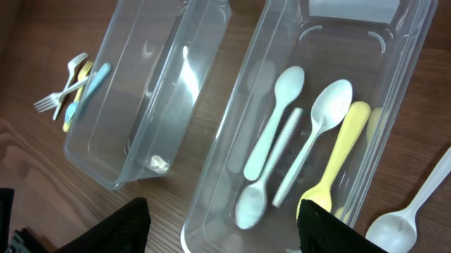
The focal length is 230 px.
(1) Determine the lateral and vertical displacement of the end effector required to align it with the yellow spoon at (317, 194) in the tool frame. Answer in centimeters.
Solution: 10.6 centimeters to the right, 10.6 centimeters down.
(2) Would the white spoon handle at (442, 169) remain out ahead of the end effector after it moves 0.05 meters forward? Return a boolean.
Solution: True
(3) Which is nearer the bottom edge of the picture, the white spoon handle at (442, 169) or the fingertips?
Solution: The fingertips.
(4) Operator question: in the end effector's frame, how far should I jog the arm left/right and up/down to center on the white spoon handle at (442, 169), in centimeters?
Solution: 21.7 centimeters to the right, 6.2 centimeters down.
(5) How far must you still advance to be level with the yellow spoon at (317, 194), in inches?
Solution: 5.2 inches.
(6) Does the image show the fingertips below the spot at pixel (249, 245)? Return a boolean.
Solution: False.
